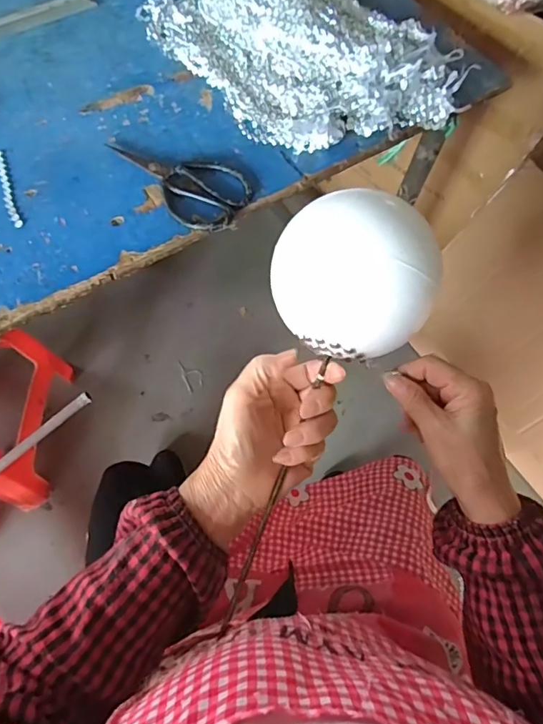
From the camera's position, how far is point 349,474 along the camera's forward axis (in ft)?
2.31

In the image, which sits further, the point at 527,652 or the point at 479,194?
the point at 479,194

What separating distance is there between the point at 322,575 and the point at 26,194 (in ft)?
1.81

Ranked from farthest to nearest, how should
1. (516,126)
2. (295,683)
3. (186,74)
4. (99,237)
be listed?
1. (516,126)
2. (186,74)
3. (99,237)
4. (295,683)

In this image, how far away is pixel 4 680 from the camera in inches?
10.80

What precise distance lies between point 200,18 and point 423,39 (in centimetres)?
31.2

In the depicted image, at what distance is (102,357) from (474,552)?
3.417 feet

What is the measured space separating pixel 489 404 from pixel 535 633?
0.479 feet

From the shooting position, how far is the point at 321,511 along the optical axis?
654mm

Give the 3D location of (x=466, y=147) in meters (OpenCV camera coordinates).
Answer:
(0.396, -0.436, 0.983)

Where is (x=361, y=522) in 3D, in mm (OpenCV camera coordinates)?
(111, 200, 616)

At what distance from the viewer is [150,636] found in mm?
306

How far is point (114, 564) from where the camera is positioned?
1.000 ft

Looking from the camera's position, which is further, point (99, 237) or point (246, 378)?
point (99, 237)

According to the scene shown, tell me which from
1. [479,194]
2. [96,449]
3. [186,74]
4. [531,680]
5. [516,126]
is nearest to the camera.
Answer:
[531,680]

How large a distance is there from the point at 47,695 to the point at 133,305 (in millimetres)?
999

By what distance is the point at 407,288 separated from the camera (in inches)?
11.76

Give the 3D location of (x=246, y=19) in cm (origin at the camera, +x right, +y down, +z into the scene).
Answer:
(-3.5, -46.8, 65.1)

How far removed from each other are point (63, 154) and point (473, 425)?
0.54 metres

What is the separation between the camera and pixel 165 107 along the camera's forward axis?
618mm

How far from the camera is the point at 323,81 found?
0.61m

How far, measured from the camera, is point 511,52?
805 millimetres

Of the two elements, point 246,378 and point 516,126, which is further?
point 516,126
